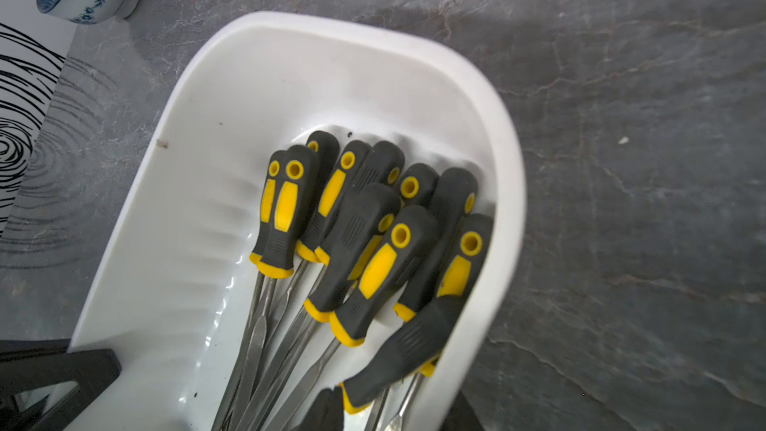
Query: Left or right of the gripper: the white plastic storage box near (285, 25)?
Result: From what I can see, left.
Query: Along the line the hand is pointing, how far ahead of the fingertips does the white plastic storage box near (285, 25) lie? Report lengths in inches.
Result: Around 2.8 inches forward.
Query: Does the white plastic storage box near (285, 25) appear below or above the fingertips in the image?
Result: The white plastic storage box near (285, 25) appears above the fingertips in the image.
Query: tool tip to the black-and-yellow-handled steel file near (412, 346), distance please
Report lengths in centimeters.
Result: Approximately 2.0 centimeters.
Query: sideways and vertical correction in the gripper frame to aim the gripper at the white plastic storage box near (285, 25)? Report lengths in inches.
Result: Move the gripper 1.5 inches left and 3.6 inches up.
